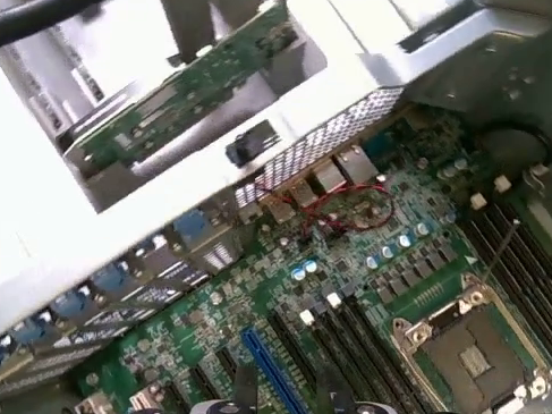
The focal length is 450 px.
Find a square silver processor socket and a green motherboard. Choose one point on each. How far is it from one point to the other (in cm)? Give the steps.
Square silver processor socket: pixel (473, 353), depth ≈ 29.2 cm
Green motherboard: pixel (370, 290), depth ≈ 29.9 cm
Offset in the image plane ≈ 7.8 cm
Depth offset = 29.9 − 29.2 = 0.7 cm
Distance = √(offset in the image plane² + depth offset²) = √(7.8² + 0.7²) = 7.8 cm
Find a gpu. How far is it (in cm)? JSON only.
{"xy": [189, 86], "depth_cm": 26.8}
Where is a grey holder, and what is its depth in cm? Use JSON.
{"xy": [115, 185], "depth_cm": 30.9}
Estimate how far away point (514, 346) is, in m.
0.29
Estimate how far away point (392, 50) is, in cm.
17.6
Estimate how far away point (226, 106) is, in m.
0.33
